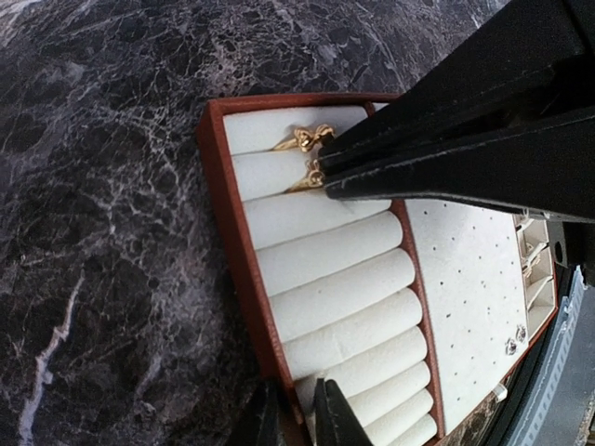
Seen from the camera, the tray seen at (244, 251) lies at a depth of 3.3 in.
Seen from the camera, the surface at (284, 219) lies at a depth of 3.6 in.
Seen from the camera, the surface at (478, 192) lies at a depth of 2.4 in.
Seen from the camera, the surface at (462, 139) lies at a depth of 2.5 in.
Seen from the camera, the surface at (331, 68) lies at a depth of 5.3 in.
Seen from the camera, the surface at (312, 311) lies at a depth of 3.6 in.
